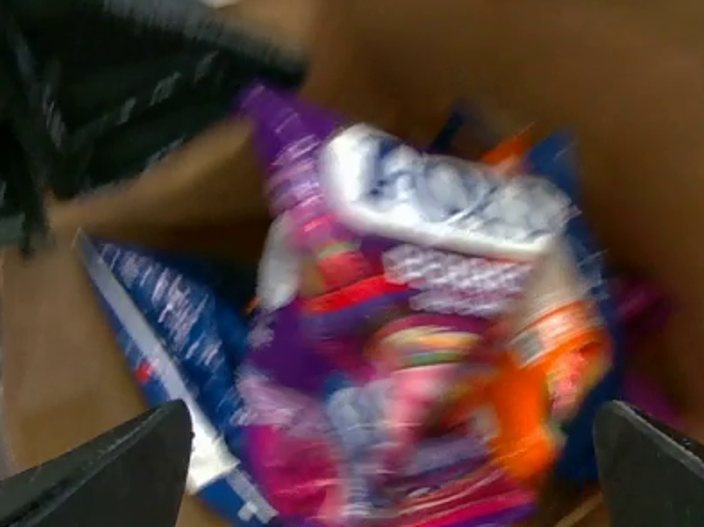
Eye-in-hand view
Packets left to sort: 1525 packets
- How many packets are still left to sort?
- There are 1525 packets left to sort.
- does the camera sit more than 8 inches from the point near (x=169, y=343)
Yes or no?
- yes
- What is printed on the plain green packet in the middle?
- The middle packet is mostly purple, not plain green.
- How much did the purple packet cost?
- The photo doesn't show a price, so I can't tell what it cost.
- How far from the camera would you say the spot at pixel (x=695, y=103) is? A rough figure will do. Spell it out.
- nine inches
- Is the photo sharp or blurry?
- The photo is quite blurry, so the printing on the packets is hard to read.
